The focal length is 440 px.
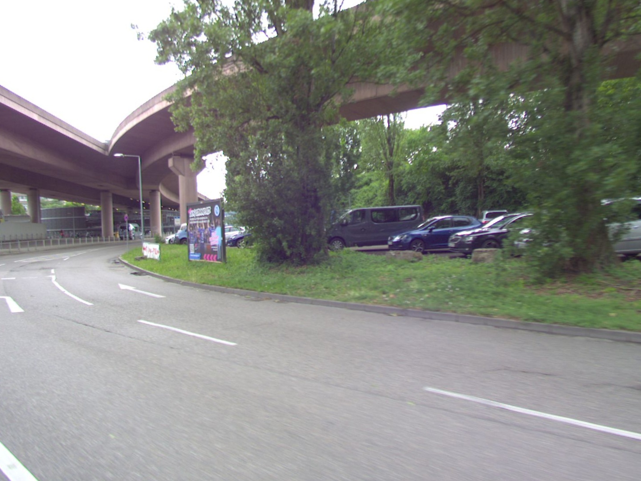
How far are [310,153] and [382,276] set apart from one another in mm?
4470

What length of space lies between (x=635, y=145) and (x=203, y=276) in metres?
12.1

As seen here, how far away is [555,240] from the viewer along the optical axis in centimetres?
986

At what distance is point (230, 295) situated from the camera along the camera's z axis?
37.1ft

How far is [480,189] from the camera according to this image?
3649 centimetres

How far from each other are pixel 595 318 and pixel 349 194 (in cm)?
867

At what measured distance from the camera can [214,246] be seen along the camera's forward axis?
1907 centimetres

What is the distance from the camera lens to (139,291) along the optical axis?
12.5 m

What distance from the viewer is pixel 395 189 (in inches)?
1843

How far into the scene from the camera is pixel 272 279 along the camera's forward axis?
41.0 ft

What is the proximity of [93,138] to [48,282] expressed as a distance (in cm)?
4859

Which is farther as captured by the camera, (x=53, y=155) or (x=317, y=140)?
(x=53, y=155)

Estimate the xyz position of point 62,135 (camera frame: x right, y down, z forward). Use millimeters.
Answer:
(-29707, -11769, 49374)

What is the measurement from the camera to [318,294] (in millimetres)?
10448

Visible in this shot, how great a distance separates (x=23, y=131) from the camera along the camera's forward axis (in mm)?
46268

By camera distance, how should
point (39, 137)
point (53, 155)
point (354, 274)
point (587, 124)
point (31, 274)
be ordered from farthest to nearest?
point (53, 155) → point (39, 137) → point (31, 274) → point (354, 274) → point (587, 124)

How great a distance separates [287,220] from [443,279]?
586cm

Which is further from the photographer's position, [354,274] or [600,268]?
[354,274]

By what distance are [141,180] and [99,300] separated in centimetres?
6435

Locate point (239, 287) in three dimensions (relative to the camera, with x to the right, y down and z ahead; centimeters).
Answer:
(-229, 127, 1232)

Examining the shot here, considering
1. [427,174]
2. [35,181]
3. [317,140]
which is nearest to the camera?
[317,140]

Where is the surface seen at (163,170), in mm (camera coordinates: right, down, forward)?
(-21675, -9327, 59840)

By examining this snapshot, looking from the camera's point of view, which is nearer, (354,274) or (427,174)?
(354,274)
